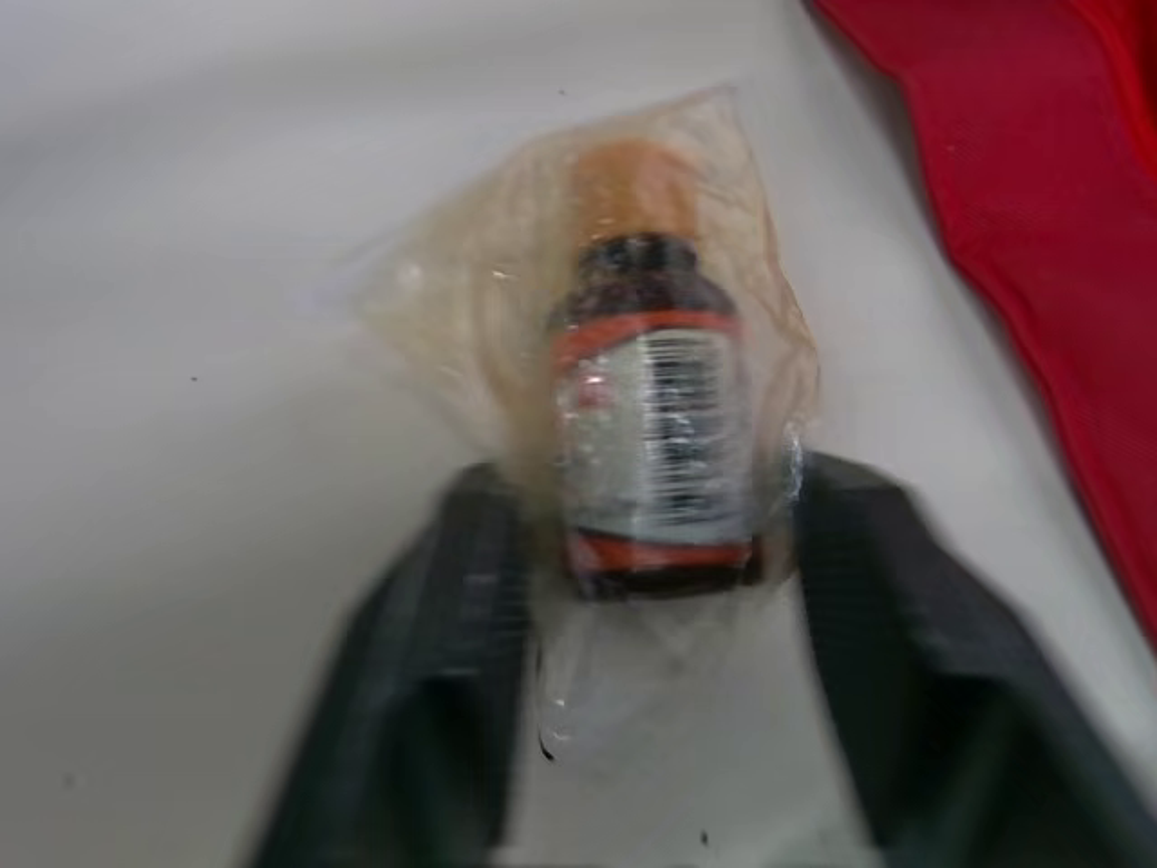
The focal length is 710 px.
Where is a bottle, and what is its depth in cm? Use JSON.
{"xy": [657, 451], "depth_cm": 8.5}
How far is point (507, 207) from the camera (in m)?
0.108
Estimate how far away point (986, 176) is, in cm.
11.9
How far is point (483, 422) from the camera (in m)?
0.100
